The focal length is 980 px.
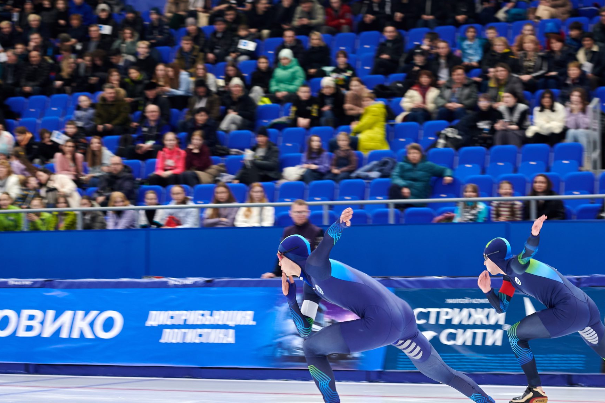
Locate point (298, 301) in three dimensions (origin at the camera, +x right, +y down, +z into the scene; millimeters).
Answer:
(-43, 1082, 10627)

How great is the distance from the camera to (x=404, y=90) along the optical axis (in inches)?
617

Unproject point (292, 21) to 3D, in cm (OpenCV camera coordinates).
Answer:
(-18, -336, 1850)

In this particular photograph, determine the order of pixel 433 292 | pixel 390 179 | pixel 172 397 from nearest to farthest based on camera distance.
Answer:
pixel 172 397 → pixel 433 292 → pixel 390 179

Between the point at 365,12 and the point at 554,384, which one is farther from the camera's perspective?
the point at 365,12

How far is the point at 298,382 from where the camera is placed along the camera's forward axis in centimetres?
1065

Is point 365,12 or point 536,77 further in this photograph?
point 365,12

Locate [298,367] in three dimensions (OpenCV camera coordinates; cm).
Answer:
(-4, 180, 1060)

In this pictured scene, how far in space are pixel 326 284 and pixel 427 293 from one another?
4536 mm

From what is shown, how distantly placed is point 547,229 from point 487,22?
625cm

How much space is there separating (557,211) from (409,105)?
158 inches

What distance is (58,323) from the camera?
11723 millimetres

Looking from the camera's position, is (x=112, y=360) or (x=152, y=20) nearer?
(x=112, y=360)

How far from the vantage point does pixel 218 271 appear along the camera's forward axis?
43.1 feet

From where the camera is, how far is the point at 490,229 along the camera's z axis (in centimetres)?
1178

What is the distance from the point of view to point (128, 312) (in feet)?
37.6

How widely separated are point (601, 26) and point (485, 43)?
6.11 ft

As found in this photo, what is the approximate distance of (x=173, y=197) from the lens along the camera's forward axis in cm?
1380

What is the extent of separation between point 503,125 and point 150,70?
6980mm

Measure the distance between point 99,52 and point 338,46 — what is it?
4.57m

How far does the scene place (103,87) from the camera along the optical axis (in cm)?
1817

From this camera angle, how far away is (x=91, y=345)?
11.5 metres

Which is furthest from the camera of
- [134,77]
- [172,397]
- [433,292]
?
[134,77]
